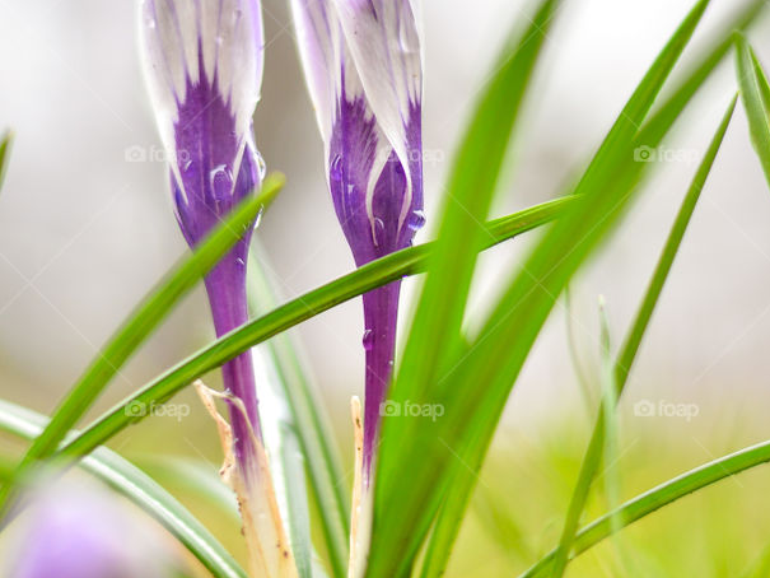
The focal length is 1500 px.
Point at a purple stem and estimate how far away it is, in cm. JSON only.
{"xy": [241, 364], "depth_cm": 13.7}
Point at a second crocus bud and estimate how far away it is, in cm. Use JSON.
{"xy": [205, 70], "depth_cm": 13.8}
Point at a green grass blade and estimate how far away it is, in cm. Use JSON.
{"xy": [490, 376], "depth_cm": 12.2}
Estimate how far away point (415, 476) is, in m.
0.121
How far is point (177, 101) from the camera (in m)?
0.138
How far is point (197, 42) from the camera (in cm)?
13.7
